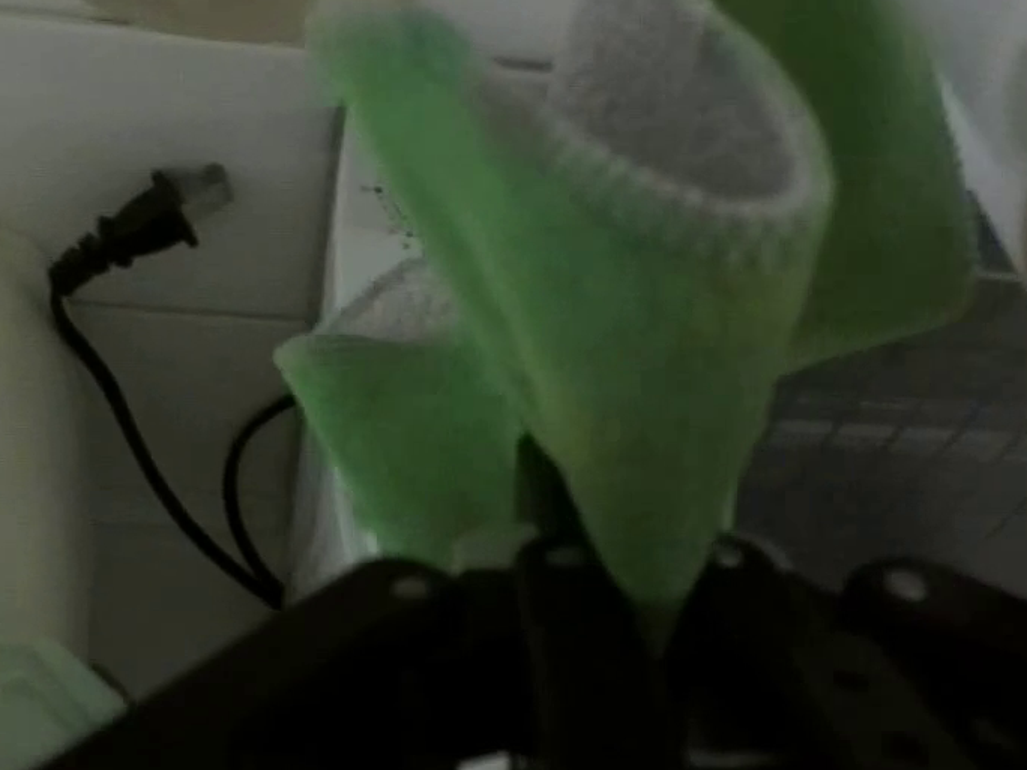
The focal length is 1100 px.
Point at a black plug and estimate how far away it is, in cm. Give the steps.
Position in the image: (186, 197)
Opposite edges: (64, 252), (229, 187)
Span in the image = √((229 - 64)² + (252 - 187)²) = 177 px
True span ≈ 5.4 cm
Depth = focal length × true span / span in the image = 1100 × 5.4 / 177 = 33.6 cm
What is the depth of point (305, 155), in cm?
34.2
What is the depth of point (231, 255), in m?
0.374
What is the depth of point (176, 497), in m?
0.476
